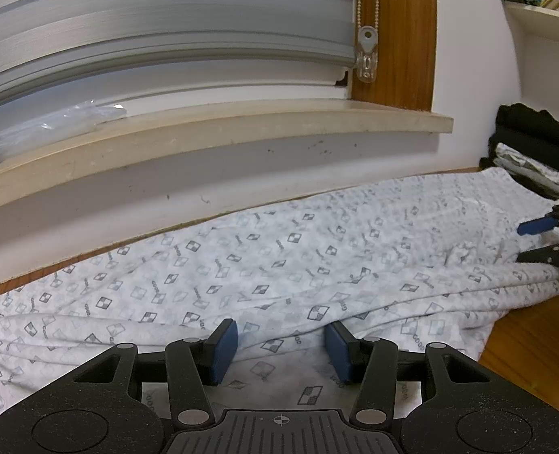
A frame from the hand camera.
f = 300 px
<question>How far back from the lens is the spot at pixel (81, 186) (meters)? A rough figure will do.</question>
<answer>0.23</answer>
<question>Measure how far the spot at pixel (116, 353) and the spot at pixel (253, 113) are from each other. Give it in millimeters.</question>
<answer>228</answer>
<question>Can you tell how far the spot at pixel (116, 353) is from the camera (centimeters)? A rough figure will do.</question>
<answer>8</answer>
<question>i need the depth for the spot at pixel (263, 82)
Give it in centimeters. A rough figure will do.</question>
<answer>37</answer>
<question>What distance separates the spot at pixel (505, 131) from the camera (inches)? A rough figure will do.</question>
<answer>22</answer>
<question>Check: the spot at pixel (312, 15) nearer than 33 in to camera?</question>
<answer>Yes.</answer>
